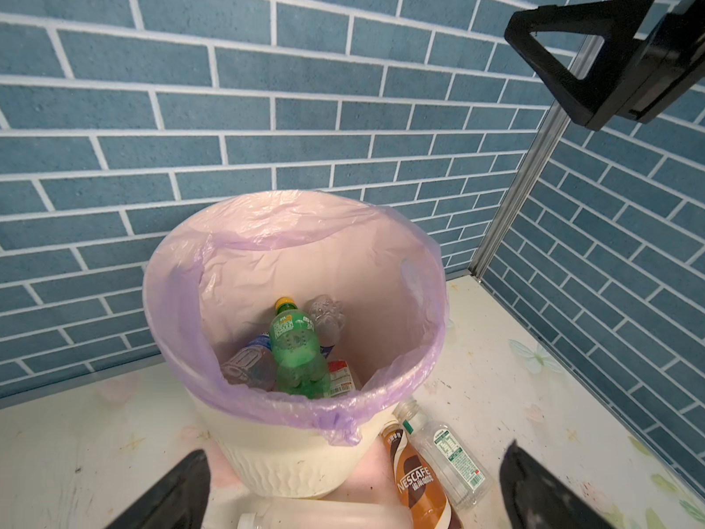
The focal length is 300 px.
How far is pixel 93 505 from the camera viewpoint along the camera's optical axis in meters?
0.346

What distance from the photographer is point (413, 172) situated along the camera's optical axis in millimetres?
553

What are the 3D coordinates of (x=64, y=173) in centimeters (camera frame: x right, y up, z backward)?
(-30.6, 9.0, -32.4)

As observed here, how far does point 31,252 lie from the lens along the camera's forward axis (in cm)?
35.0

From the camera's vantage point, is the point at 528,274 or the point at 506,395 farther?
the point at 528,274

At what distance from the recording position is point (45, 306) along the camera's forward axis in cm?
39.0

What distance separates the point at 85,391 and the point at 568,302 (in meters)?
0.938

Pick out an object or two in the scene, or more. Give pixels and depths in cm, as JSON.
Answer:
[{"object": "green bottle", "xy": [296, 353], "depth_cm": 35.8}, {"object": "bin", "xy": [284, 457], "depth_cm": 23.5}]

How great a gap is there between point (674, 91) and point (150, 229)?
48.8cm

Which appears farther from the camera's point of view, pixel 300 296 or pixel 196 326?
pixel 300 296

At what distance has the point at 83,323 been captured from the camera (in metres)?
0.428

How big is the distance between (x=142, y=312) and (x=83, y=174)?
0.213 meters

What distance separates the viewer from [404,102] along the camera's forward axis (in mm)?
461

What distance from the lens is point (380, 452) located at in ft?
1.454

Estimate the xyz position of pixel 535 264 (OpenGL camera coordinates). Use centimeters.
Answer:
(44.7, -0.3, -72.6)

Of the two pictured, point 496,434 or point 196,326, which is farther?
point 496,434

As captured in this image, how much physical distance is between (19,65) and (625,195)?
841mm

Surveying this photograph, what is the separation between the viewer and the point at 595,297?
62.1cm
